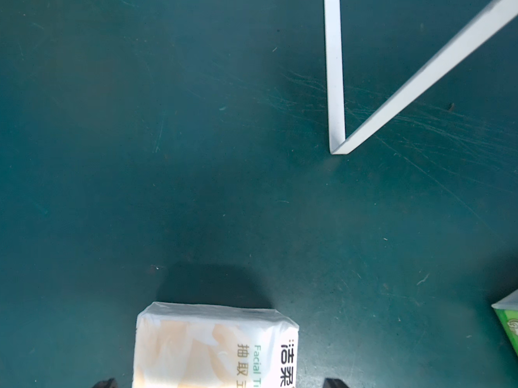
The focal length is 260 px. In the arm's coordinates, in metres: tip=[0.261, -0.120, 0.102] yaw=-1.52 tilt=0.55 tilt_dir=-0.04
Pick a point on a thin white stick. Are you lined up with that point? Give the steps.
Thin white stick: pixel (481, 34)
Going straight down, the gripper lands at: (217, 341)
Error right in the picture ≈ 0.085 m
Error up in the picture ≈ 0.109 m
Picture right, in the arm's axes = (cos(yaw), sin(yaw)) = (cos(-1.52), sin(-1.52)) = (0.051, -0.999)
Picture up, in the arm's axes = (-sin(yaw), cos(yaw)) = (0.999, 0.051)
Move = error right × picture right + error up × picture up = 0.085 × (0.051, -0.999) + 0.109 × (0.999, 0.051) = (0.113, -0.079) m
Goal = tip + move = (0.261, -0.120) + (0.113, -0.079) = (0.374, -0.199) m
Distance to move = √(0.113² + (-0.079)²) = 0.138 m
Lined up (within 0.02 m)? 0.138 ≥ 0.02, so no
